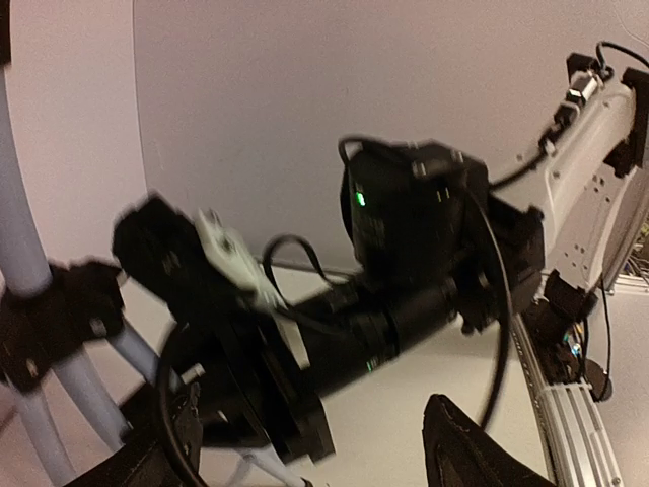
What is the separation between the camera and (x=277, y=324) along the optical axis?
6.19 inches

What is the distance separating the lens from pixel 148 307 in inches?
21.05

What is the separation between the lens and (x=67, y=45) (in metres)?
0.360

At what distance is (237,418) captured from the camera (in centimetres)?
14.8

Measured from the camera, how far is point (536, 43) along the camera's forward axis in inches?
16.45

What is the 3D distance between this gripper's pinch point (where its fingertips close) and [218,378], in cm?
7.1

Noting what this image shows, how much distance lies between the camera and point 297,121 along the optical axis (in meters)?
0.553

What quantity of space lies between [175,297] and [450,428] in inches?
3.74

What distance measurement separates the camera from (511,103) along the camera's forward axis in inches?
18.84

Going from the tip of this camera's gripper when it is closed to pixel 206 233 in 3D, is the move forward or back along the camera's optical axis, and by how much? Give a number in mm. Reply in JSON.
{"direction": "forward", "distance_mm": 21}

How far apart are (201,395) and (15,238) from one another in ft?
0.342

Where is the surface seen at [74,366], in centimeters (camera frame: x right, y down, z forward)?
(-9.3, 5.0, 10.5)

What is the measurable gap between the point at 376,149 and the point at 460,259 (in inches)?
3.02

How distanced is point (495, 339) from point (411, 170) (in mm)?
498

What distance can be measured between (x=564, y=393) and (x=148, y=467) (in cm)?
56.4

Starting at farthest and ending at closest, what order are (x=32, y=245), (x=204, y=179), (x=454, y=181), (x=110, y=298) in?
(x=204, y=179) > (x=454, y=181) > (x=110, y=298) > (x=32, y=245)

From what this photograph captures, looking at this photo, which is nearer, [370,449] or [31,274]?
[31,274]

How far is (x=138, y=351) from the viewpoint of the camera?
12.3 centimetres

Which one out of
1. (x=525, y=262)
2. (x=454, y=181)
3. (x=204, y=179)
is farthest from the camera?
(x=204, y=179)

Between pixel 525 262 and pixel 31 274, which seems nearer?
pixel 31 274

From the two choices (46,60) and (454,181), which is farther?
(46,60)

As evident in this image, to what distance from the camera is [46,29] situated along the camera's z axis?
31.2 centimetres

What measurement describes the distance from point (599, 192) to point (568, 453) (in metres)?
0.337

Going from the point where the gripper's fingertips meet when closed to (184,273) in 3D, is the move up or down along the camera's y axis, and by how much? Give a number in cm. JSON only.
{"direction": "up", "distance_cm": 4.1}

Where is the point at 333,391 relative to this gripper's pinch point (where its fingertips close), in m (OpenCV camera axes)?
(0.010, 0.026, 0.074)

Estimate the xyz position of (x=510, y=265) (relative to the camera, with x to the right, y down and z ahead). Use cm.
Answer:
(12.0, 1.7, 18.8)

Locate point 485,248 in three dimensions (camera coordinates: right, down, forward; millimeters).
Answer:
(93, 6, 174)
